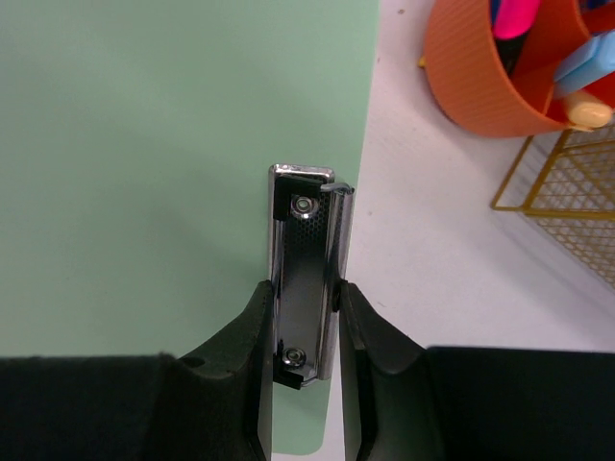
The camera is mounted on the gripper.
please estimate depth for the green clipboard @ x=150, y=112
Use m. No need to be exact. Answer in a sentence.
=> Relative to the camera, the green clipboard @ x=150, y=112 sits at a depth of 0.13 m.
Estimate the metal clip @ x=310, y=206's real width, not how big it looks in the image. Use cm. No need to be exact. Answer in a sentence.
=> The metal clip @ x=310, y=206 is approximately 3 cm in width.
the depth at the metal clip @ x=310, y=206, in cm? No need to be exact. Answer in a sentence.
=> In this image, the depth of the metal clip @ x=310, y=206 is roughly 13 cm.
